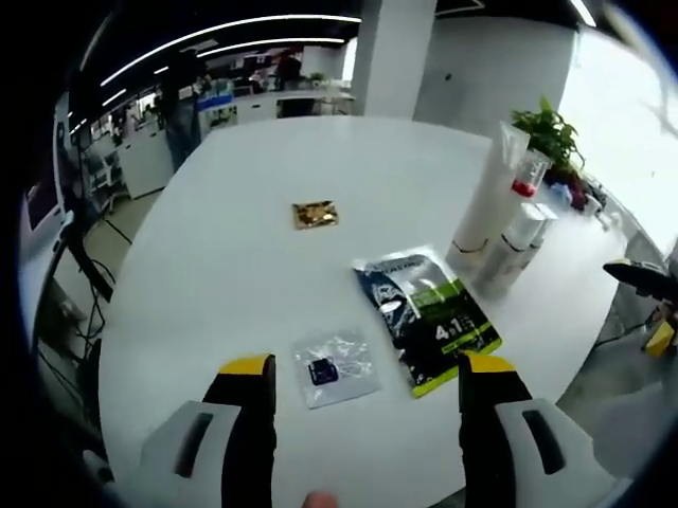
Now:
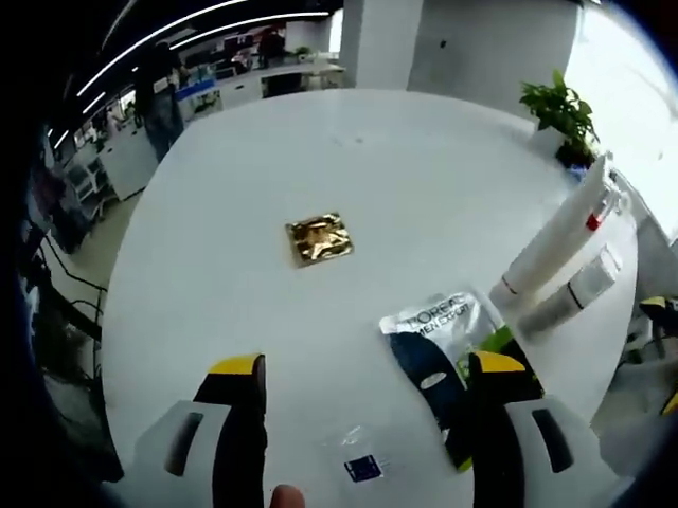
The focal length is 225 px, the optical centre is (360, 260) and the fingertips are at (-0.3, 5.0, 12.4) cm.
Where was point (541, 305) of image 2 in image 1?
[486, 258]
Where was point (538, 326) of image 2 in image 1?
[487, 277]
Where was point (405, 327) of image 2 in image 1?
[371, 269]
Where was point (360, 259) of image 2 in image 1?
[345, 228]
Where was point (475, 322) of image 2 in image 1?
[429, 272]
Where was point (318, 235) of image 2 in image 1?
[315, 212]
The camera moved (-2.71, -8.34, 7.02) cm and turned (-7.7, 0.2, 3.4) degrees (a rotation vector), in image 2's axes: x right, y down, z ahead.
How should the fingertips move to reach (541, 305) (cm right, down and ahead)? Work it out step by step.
Same point in image 1: (486, 258)
Lens distortion: too large to triangulate
Estimated depth ~ 15.7 cm
Right of the camera ~ 17.1 cm
Down from the camera ~ 4.2 cm
From the fingertips = (right, down, depth) - fingertips = (17.1, 4.2, 15.7) - (-0.3, 5.0, 12.4) = (17.4, -0.8, 3.3) cm
Would the fingertips close on that exact spot? no
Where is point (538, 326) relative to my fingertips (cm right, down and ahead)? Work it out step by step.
Same point in image 1: (487, 277)
Lens distortion: too large to triangulate
Estimated depth ~ 15.8 cm
Right of the camera ~ 17.2 cm
Down from the camera ~ 6.3 cm
From the fingertips = (right, down, depth) - fingertips = (17.2, 6.3, 15.8) - (-0.3, 5.0, 12.4) = (17.5, 1.3, 3.4) cm
Would the fingertips close on that exact spot? no
